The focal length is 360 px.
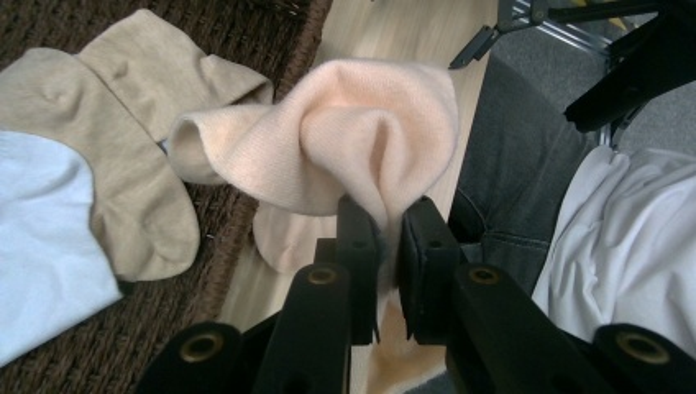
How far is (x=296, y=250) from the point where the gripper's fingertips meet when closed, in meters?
0.165

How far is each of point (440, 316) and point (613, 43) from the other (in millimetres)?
1553

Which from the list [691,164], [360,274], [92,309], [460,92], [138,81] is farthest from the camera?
[691,164]

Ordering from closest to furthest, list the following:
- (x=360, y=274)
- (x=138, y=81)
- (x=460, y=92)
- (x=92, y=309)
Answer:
(x=360, y=274) → (x=92, y=309) → (x=138, y=81) → (x=460, y=92)

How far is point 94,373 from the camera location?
22.0 centimetres

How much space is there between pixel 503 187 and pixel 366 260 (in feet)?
1.262

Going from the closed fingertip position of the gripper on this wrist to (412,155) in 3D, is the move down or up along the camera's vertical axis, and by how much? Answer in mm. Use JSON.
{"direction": "up", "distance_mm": 18}

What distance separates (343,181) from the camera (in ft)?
0.308

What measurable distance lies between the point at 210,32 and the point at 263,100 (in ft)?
0.236

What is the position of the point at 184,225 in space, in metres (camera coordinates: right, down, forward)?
(-0.110, 0.020, 0.242)

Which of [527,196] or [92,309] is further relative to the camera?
[527,196]

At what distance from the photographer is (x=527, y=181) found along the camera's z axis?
0.408 meters

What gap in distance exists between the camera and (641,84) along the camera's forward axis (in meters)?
0.408

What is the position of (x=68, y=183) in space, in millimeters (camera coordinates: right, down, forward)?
(-174, -8, 220)

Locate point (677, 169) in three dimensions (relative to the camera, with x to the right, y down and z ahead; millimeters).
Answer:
(341, -27, 363)

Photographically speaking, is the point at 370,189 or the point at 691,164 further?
the point at 691,164

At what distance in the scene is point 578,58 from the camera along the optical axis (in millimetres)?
1176

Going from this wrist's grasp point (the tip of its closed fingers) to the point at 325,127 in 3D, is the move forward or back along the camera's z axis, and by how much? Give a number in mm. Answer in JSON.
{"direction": "back", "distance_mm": 24}

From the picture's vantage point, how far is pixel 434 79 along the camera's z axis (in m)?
0.091

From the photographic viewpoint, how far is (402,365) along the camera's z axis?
11.5 cm

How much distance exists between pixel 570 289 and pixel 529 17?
0.257m

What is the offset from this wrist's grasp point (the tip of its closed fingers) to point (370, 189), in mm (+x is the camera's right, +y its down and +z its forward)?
(-4, -8, -18)

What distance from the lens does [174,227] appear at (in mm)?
241

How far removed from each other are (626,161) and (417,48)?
0.285 m

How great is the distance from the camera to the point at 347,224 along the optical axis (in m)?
0.088

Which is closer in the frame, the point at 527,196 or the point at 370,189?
the point at 370,189

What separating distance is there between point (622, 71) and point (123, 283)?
0.564 metres
